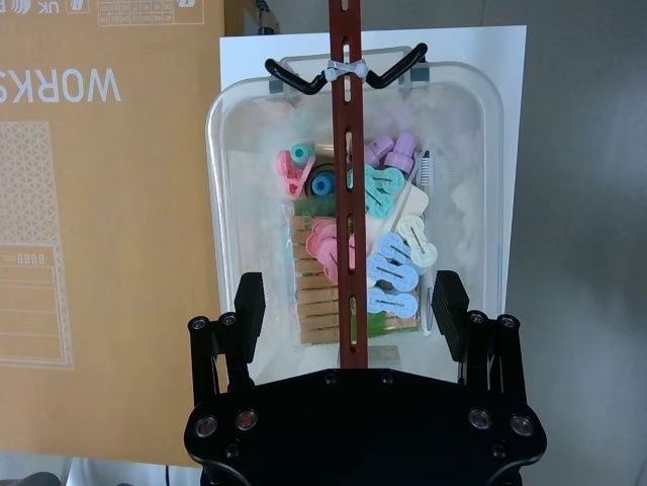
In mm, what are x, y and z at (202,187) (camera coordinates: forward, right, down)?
(481, -144, -68)

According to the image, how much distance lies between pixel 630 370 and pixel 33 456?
1345mm

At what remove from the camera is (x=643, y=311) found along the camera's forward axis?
101.1 cm

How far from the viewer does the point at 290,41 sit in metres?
0.408

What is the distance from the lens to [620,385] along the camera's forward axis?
3.474 ft

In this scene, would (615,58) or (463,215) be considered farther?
(615,58)

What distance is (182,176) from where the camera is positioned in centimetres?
48.2

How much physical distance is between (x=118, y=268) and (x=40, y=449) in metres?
0.300

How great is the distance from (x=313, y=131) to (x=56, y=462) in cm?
66.1

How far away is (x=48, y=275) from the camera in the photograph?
0.520 meters

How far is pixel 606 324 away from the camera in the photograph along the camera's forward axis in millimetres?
1028

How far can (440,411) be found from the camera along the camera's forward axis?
11.0cm

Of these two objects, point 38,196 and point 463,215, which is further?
point 38,196

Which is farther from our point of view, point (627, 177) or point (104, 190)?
point (627, 177)

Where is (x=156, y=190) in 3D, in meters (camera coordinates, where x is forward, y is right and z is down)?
(0.488, -0.204, -0.066)

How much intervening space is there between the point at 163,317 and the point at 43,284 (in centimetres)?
16.9

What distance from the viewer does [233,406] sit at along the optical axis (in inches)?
4.41
